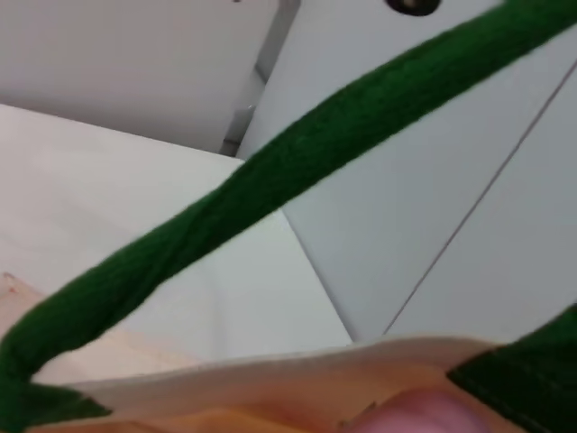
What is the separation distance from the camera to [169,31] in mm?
573

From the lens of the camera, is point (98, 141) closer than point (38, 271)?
No

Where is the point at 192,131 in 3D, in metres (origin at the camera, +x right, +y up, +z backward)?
(-0.121, 0.103, -0.649)

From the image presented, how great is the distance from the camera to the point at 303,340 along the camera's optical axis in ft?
1.36

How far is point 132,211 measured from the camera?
0.45 m

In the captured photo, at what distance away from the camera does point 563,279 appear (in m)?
0.34

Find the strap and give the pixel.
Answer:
[270,189]

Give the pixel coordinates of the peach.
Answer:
(424, 417)

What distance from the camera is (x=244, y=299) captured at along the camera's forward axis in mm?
427

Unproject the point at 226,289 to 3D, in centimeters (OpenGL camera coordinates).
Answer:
(-5.3, -5.6, -42.8)

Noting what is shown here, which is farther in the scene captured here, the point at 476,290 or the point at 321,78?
the point at 321,78

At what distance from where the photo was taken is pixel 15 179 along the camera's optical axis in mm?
425

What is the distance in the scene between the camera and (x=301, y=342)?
1.357 feet

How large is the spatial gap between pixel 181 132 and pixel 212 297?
0.953ft

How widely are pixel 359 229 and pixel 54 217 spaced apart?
25.4cm

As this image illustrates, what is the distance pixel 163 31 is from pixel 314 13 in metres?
0.16

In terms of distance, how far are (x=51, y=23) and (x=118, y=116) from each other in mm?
113

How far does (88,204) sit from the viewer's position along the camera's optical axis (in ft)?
1.44
